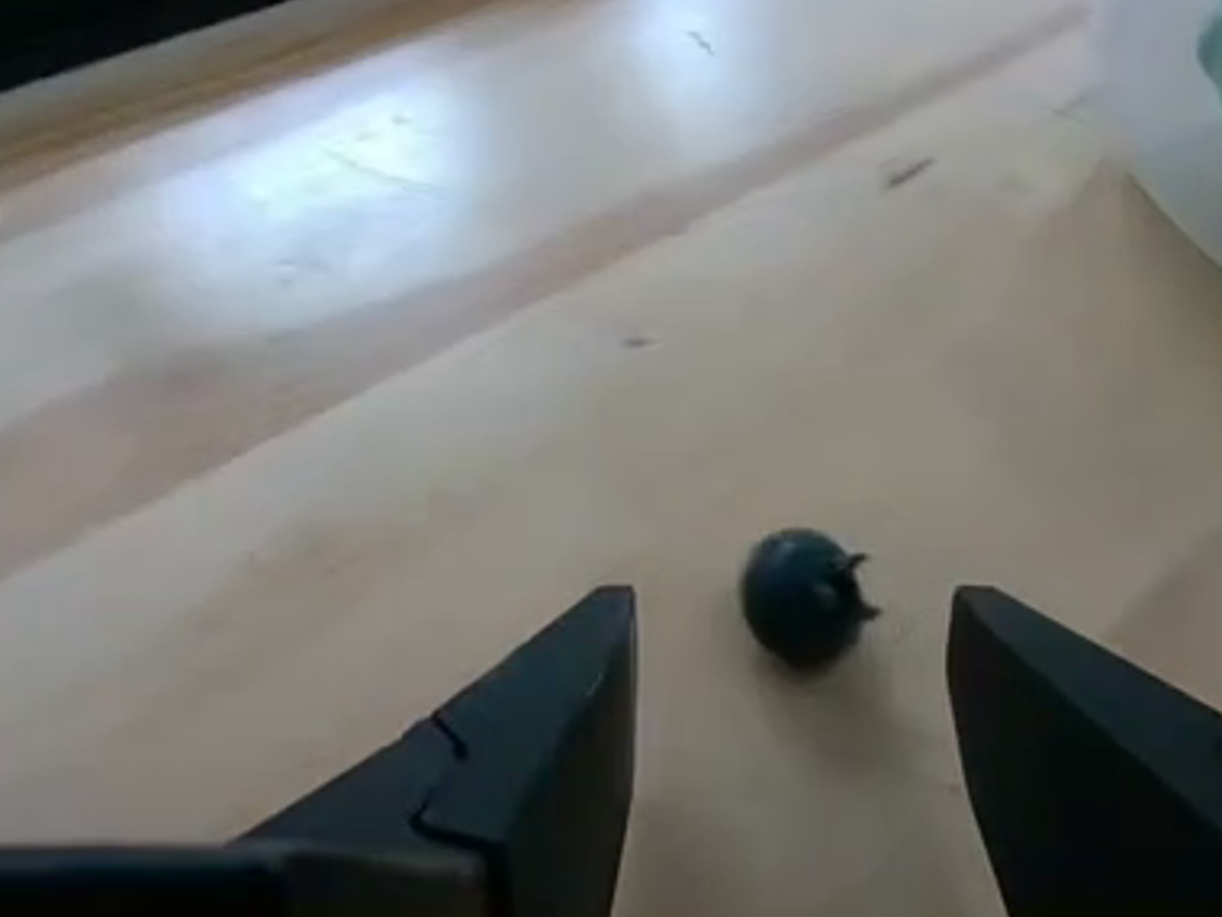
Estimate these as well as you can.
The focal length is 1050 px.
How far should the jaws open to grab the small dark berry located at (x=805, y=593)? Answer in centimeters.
About 1.6 cm, judging by the image.
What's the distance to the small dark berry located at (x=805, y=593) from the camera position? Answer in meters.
The small dark berry located at (x=805, y=593) sits about 0.122 m away.
